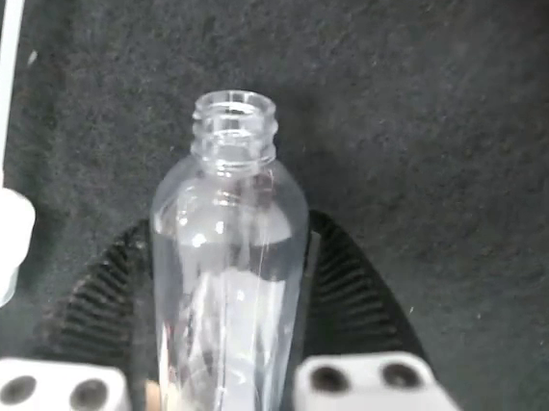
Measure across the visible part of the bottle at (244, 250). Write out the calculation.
Real size ~ 4.1 cm
Endpoints: (153, 250), (304, 250)
Size in pixels = 304 - 153 = 151 px
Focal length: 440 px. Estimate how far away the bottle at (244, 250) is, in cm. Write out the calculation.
Distance from the camera = focal length * real size / size in pixels = 440 * 4.1 / 151 = 11.9 cm
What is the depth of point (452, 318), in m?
0.151
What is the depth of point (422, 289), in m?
0.145
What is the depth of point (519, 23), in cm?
10.0
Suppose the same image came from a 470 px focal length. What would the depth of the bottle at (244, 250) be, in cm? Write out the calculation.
Distance from the camera = focal length * real size / size in pixels = 470 * 4.1 / 151 = 12.8 cm
